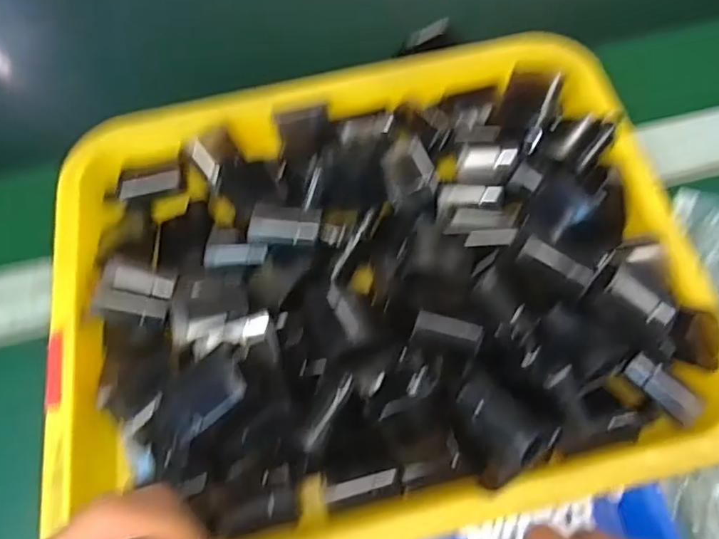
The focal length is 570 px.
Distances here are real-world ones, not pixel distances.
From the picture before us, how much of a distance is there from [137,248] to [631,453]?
314 mm

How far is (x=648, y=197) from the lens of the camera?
35.0 centimetres

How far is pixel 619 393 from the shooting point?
1.022 feet

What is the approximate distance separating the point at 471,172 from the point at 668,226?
0.130 metres

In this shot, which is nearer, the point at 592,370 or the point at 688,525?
the point at 592,370

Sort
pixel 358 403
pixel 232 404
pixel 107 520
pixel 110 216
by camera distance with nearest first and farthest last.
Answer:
pixel 107 520 → pixel 232 404 → pixel 358 403 → pixel 110 216

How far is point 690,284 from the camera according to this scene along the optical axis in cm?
32.5

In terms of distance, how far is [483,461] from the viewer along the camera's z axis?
0.293 m

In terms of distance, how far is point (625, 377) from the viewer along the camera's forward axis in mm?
315

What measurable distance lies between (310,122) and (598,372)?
24.6 cm

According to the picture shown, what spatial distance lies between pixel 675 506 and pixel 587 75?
282mm

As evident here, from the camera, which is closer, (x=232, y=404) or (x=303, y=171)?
(x=232, y=404)

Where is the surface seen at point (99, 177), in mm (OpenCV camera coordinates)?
(-181, -67, 407)

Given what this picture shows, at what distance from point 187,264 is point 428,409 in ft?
0.581

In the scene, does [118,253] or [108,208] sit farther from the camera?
[108,208]

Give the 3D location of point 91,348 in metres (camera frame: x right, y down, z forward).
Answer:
(-0.161, 0.045, 0.363)

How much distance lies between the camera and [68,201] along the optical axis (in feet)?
1.294

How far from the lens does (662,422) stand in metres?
0.307

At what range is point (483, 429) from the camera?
0.943ft

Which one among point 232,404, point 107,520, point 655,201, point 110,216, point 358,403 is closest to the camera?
point 107,520

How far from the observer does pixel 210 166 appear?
1.302 feet

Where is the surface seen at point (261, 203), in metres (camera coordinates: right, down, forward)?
(-0.061, -0.043, 0.360)

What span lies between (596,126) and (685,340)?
0.477 ft
